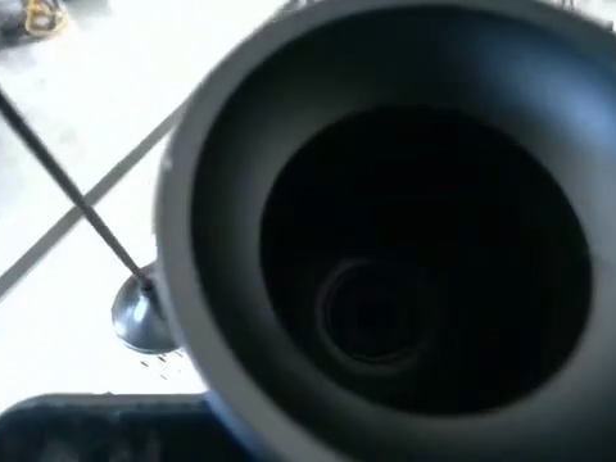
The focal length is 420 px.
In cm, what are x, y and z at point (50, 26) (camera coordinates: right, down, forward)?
(-151.8, -120.5, 239.5)

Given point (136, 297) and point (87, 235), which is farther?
point (87, 235)

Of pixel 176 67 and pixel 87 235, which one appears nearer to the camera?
pixel 87 235

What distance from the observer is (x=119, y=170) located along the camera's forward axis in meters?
1.716

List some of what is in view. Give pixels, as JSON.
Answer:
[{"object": "dark bulb-bodied holder", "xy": [398, 231]}]

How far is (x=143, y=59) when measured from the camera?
7.029ft

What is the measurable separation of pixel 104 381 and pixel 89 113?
2009 millimetres

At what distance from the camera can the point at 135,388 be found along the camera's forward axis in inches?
10.10

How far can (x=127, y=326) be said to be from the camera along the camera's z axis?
260 mm

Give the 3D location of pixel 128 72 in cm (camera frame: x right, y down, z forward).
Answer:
(-91.3, -80.6, 208.7)

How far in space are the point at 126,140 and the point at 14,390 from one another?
1.065 m

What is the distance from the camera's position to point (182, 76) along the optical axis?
2035mm

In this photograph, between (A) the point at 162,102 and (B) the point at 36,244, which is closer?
(B) the point at 36,244

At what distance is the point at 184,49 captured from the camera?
7.083 feet

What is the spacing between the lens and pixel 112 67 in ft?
6.953

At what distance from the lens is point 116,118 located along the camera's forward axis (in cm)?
189.9

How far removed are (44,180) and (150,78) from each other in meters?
0.714

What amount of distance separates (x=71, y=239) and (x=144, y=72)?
998mm
